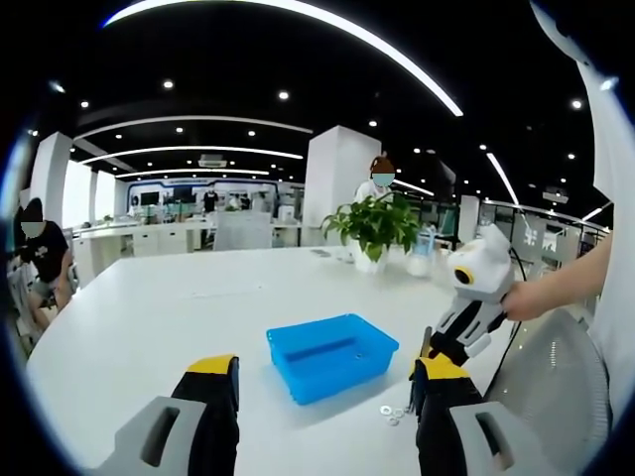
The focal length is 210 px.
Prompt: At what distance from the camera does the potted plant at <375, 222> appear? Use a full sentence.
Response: In camera coordinates, the potted plant at <375, 222> has a depth of 72.5 centimeters.

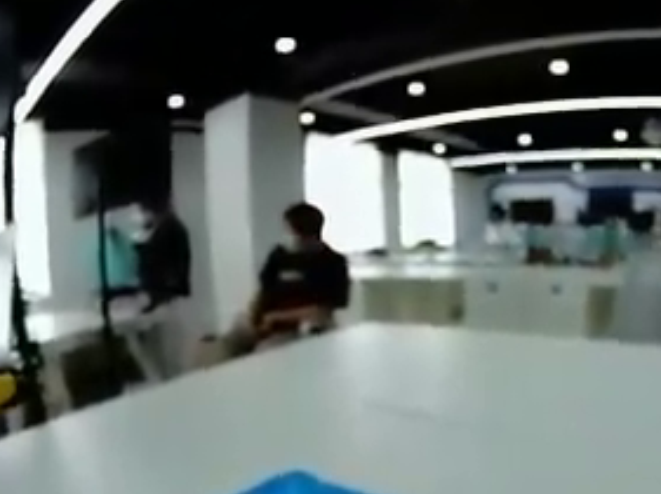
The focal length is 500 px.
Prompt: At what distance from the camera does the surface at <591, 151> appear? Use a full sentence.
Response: In camera coordinates, the surface at <591, 151> has a depth of 492.6 centimeters.

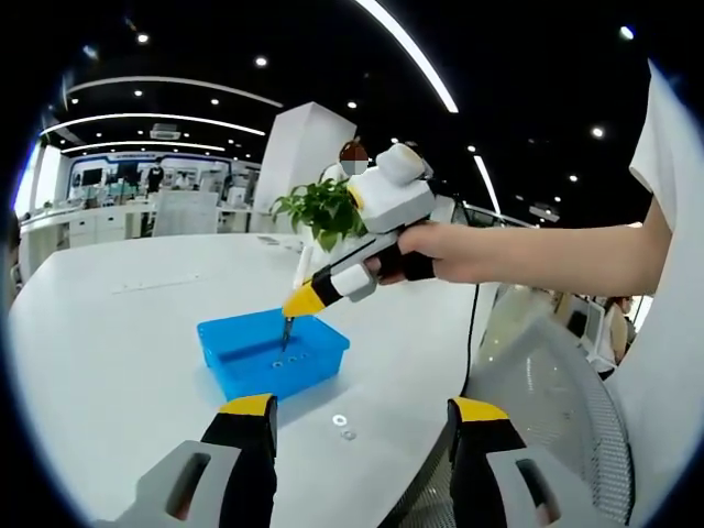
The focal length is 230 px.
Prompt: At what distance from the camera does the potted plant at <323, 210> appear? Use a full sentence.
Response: In camera coordinates, the potted plant at <323, 210> has a depth of 71.5 centimeters.

